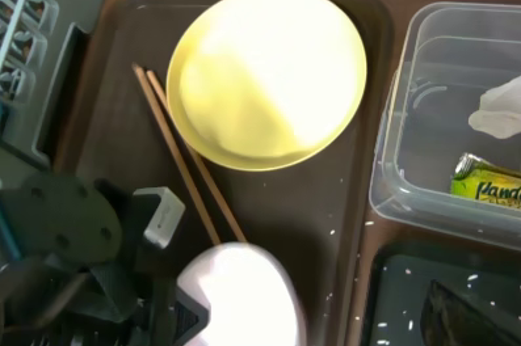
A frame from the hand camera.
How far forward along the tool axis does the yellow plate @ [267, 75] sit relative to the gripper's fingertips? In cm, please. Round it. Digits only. 34
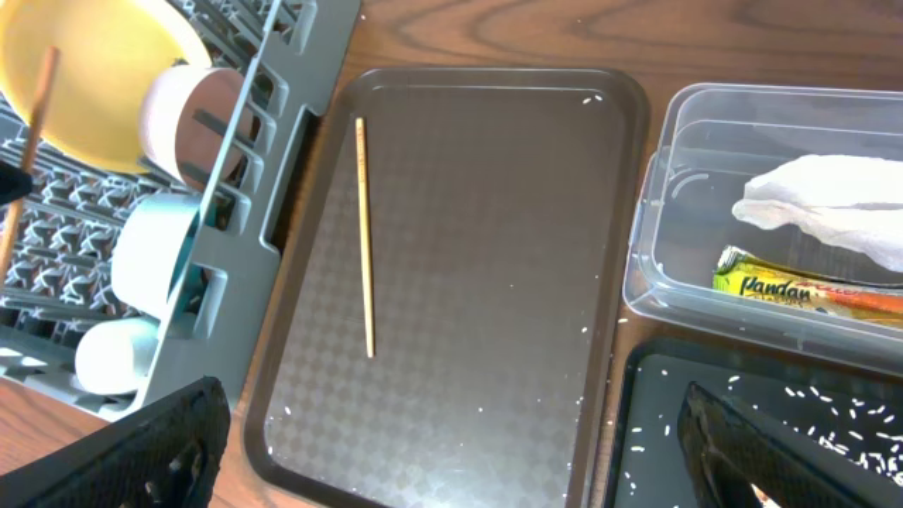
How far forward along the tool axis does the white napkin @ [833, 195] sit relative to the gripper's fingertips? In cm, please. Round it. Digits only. 22
